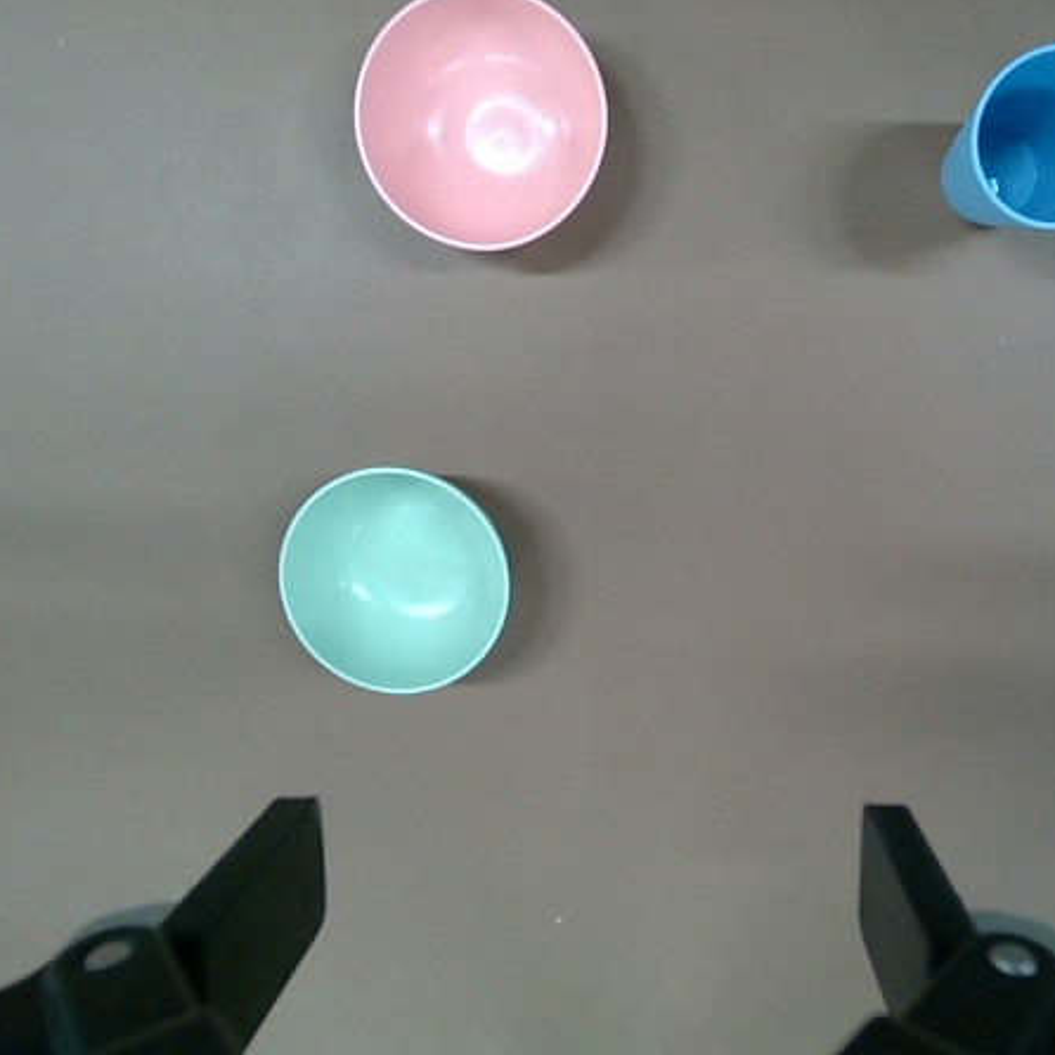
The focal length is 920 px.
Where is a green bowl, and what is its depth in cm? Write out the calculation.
Location: (396, 564)
Edge pixels: (280, 580), (509, 580)
Size in the image = 509 - 280 = 229 px
True size: about 13.7 cm
Distance = focal length * true size / size in the image = 920 * 13.7 / 229 = 55.0 cm
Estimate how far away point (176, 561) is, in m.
0.59
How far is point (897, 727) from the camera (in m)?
0.59
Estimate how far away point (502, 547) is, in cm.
54.9
